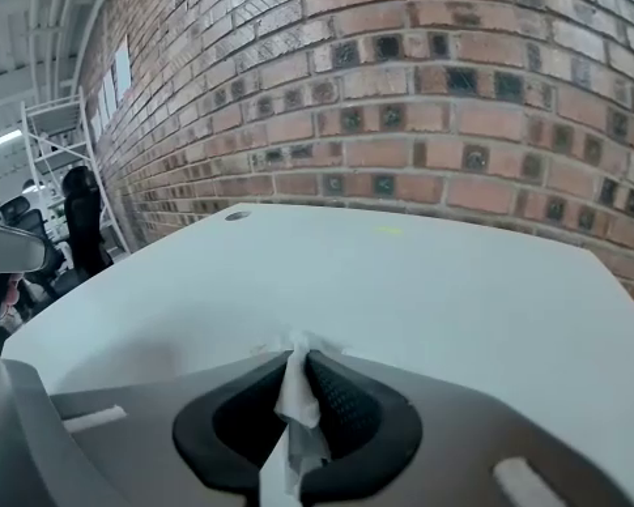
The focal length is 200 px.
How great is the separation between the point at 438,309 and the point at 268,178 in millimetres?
439

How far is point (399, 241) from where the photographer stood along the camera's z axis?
10.09 inches

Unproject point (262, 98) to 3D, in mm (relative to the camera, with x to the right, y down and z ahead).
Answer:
(-115, -341, 357)

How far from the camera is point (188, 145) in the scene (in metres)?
0.518

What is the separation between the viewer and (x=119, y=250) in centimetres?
180.1

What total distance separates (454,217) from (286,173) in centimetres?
35.2

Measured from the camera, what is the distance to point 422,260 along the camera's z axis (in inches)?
8.37

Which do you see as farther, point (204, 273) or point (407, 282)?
point (204, 273)

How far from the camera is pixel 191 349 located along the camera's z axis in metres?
0.126

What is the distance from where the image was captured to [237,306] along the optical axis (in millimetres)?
168

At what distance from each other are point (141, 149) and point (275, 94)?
2.697 ft

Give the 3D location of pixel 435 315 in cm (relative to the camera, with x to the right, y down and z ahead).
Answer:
(9.7, 5.0, 14.4)

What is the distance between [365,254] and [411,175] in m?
0.194

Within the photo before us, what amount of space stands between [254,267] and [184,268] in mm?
103

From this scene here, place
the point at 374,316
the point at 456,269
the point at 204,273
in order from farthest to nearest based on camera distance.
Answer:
the point at 204,273 → the point at 456,269 → the point at 374,316

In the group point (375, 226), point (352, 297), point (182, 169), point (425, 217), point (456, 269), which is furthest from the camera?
point (182, 169)

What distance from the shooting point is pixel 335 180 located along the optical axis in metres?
0.387

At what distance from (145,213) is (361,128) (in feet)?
4.184

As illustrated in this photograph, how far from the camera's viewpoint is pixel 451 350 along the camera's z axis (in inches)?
4.53

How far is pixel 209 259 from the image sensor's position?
0.816 feet

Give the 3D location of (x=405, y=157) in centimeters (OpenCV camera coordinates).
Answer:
(15.5, -16.5, 30.9)

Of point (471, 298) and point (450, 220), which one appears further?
point (450, 220)
